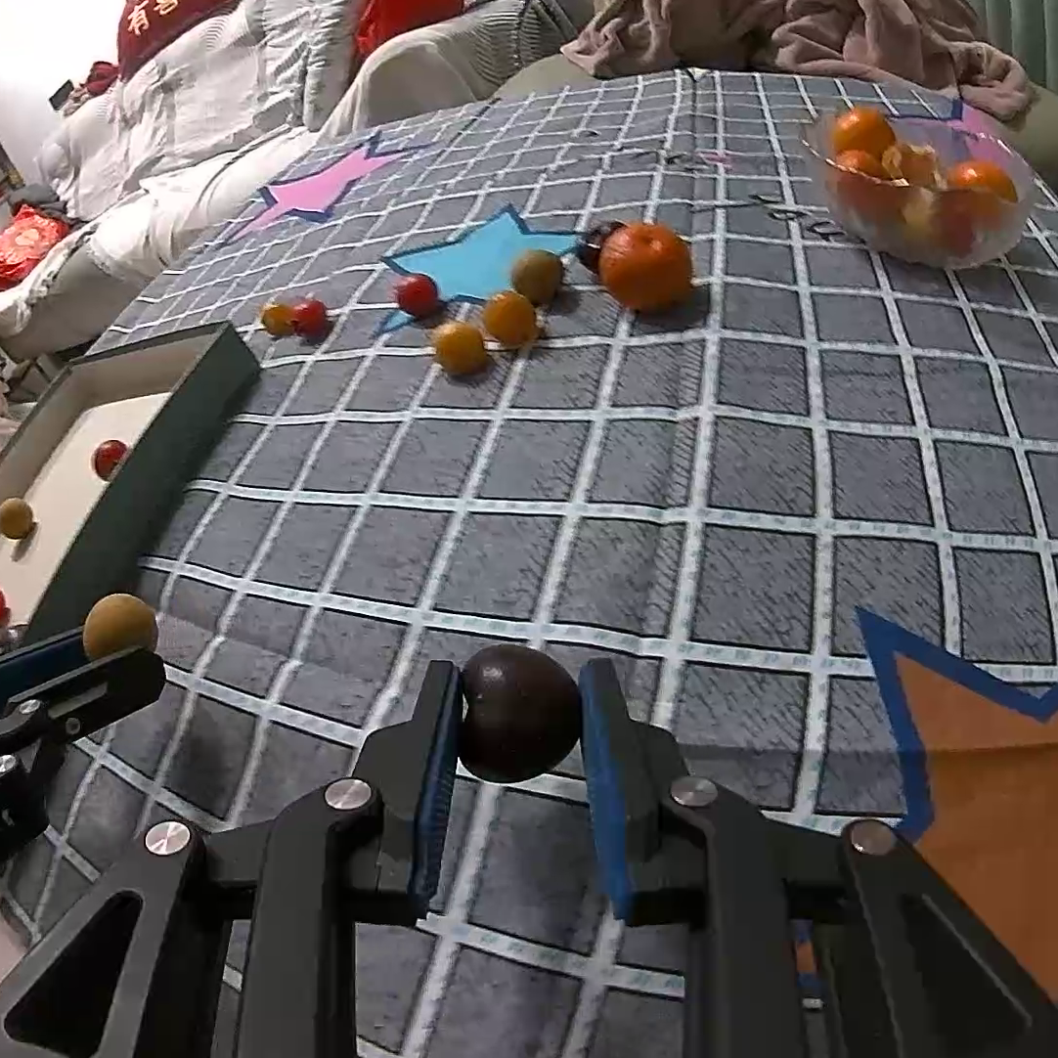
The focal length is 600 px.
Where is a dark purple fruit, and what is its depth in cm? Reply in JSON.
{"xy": [519, 713], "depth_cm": 10.8}
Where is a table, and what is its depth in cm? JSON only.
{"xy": [727, 498], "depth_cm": 17.5}
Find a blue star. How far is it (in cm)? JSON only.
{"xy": [473, 258], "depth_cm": 30.3}
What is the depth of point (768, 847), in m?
0.062
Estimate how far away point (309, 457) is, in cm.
24.2
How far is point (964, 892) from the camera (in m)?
0.093
